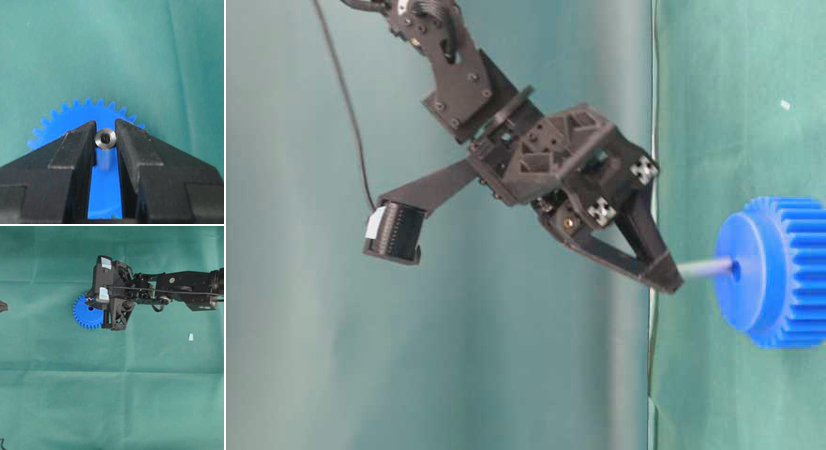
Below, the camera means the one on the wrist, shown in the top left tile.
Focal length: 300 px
Q1. The spot at pixel (204,13) or the shaft located at (105,138): which one is nearer the camera?
A1. the shaft located at (105,138)

Q2. distance camera the spot at pixel (163,77)
A2. 10.1 inches

Q3. What depth would a depth sensor at the camera report for the spot at pixel (112,212)?
A3. 7.6 inches

Q4. In the actual world, the spot at pixel (137,54) is how far from the spot at pixel (125,101)?
A4. 1.7 inches

Q5. Tell me how far into the scene the spot at pixel (198,144) sits, measured from the camera.
A5. 9.7 inches

Q6. In three-dimensional space, how far apart are the spot at pixel (198,144) and the shaft located at (105,138)?
A6. 4.4 inches

Q7. How far do you reckon the spot at pixel (204,13) is from the spot at pixel (112,212)?
A7. 7.6 inches

